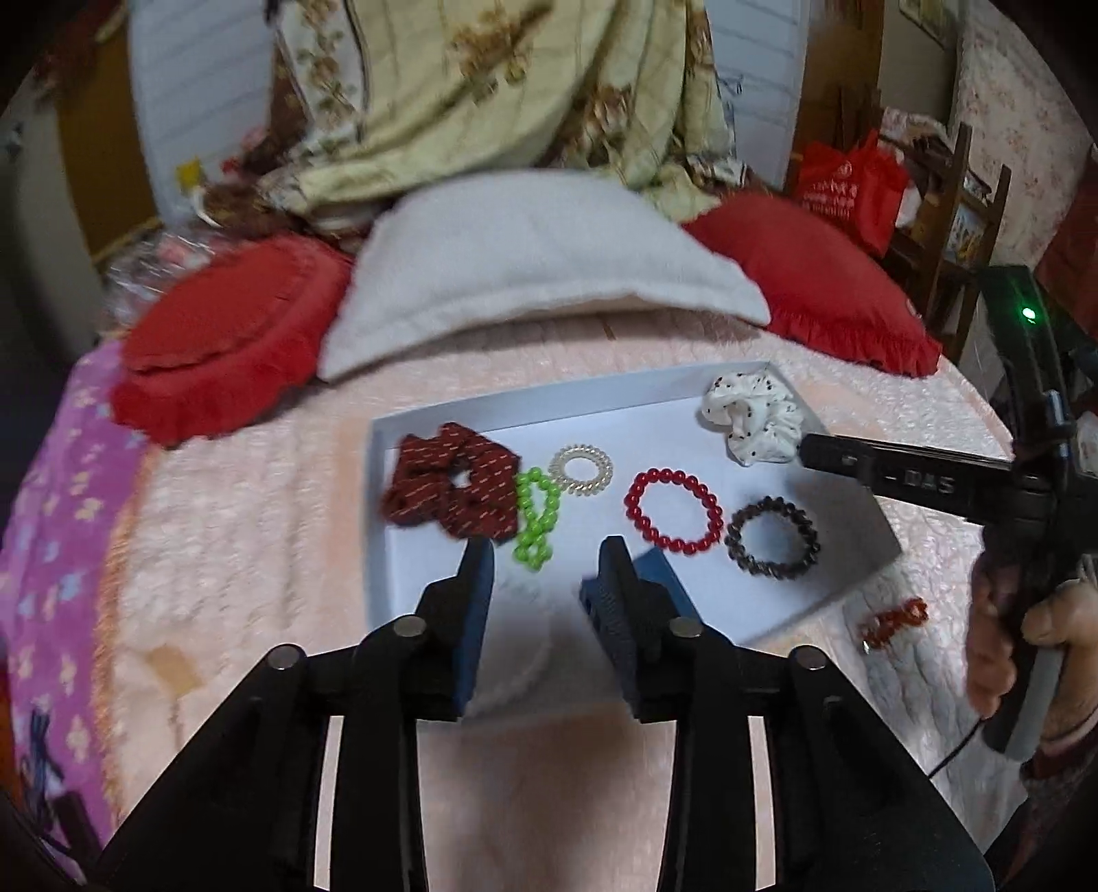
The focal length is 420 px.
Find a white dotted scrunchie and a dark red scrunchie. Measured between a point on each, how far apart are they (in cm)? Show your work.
White dotted scrunchie: pixel (755, 411), depth ≈ 27.2 cm
Dark red scrunchie: pixel (449, 488), depth ≈ 25.2 cm
Offset across the image ≈ 21.3 cm
Depth offset = 27.2 - 25.2 = 2.0 cm
Total distance = √(offset across the image² + depth offset²) = √(21.3² + 2.0²) = 21.4 cm
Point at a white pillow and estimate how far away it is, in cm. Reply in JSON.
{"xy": [535, 268], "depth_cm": 33.5}
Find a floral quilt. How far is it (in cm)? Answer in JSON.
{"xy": [494, 97], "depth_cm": 58.1}
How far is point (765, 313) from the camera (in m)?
0.359
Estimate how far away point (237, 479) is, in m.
0.281
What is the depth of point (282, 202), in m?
0.553
